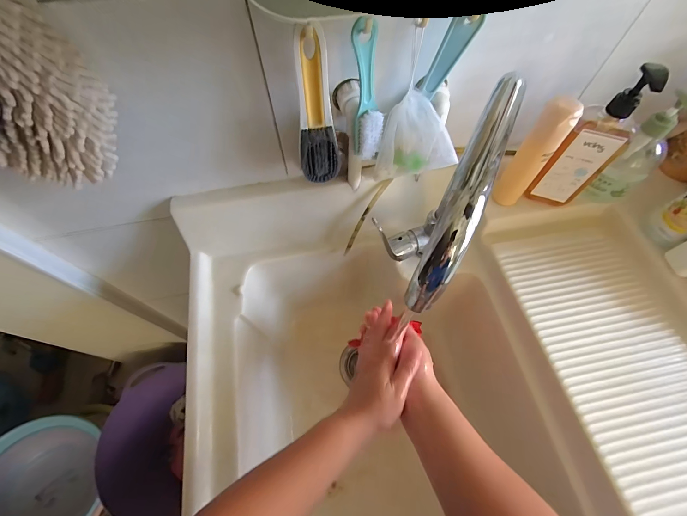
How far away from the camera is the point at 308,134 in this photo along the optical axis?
0.369m

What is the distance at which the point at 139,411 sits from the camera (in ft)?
2.857

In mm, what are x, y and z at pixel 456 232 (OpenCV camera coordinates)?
(68, -15, 185)

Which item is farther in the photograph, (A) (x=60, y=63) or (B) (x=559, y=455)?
(B) (x=559, y=455)

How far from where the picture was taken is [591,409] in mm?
376

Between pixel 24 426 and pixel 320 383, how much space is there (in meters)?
0.879

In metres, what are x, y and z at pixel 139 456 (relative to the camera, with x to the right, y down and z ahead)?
(-0.564, 0.547, 0.856)

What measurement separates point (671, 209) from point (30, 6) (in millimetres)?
755

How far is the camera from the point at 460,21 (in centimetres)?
30.4

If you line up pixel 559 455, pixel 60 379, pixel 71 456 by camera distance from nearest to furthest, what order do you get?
1. pixel 559 455
2. pixel 71 456
3. pixel 60 379

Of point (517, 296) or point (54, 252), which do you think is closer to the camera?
point (517, 296)

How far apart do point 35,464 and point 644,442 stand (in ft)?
4.566

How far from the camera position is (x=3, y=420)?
3.529 feet

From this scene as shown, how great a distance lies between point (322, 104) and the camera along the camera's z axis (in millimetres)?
349

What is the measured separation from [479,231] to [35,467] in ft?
4.376

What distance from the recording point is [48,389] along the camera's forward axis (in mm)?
1088

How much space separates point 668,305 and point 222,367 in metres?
0.656

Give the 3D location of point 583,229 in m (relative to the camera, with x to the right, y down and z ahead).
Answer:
(0.394, -0.047, 0.508)

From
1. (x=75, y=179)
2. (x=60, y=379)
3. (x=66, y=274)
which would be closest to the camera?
(x=75, y=179)

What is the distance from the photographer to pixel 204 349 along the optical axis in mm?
452

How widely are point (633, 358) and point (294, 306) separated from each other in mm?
557

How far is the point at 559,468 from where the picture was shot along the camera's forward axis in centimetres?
40.5

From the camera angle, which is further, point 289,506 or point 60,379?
point 60,379
